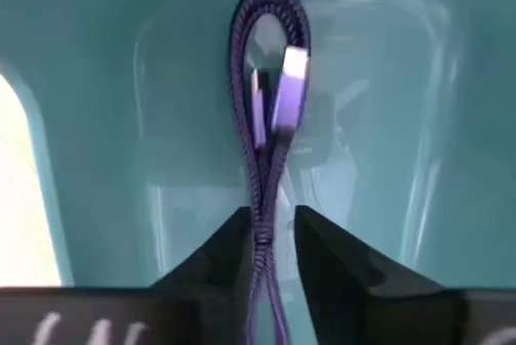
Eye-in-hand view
the teal bin @ (x=427, y=157) L/R of the fingertips: Right
TCP to the teal bin @ (x=427, y=157) along tool axis: 2.7 cm
Image-frame vertical shift to point the gripper at the teal bin @ (x=427, y=157): Up
